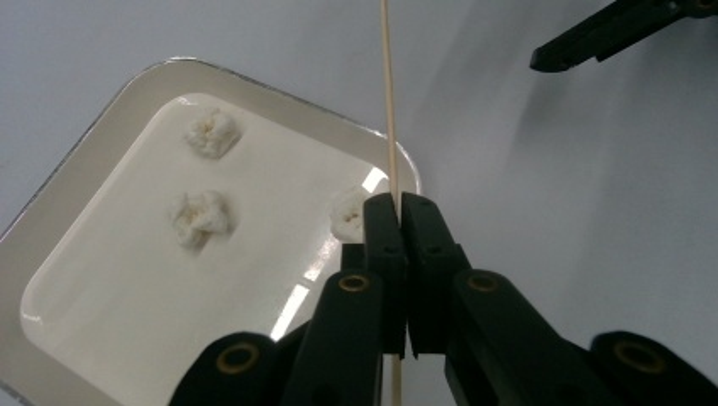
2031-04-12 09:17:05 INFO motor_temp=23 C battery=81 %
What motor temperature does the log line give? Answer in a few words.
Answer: 23 C
At what distance from the camera does the white tray at column 104, row 127 appear? Report lengths in mm.
Answer: 169
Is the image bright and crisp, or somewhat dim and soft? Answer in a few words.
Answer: Somewhat dim and soft
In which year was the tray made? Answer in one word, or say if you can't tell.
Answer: Unknown
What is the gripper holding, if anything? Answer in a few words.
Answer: A thin wooden stick
How much distance separates the camera from the thin wooden skewer at column 386, row 93? Report lengths in mm.
Answer: 179
